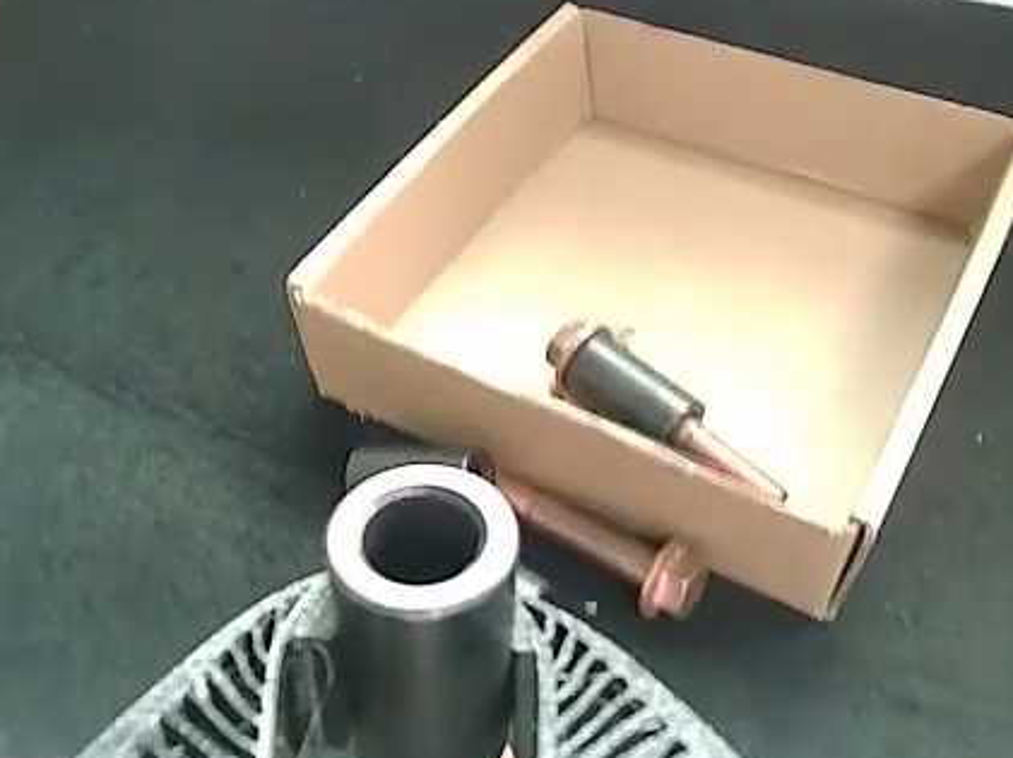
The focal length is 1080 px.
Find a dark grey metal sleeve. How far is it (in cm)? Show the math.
Location: (422, 542)
Edge pixels: (338, 634), (511, 634)
Apparent size = 511 - 338 = 173 px
Real size ≈ 1.8 cm
Distance = focal length · real size / apparent size = 1080 · 1.8 / 173 = 11.2 cm
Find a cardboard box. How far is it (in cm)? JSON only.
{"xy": [790, 229], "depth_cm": 34.7}
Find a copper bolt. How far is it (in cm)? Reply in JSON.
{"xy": [667, 573], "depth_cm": 25.4}
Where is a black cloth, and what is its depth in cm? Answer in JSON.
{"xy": [15, 441], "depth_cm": 31.1}
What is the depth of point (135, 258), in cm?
36.0
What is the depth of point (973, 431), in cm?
29.3
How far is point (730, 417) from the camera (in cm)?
29.8
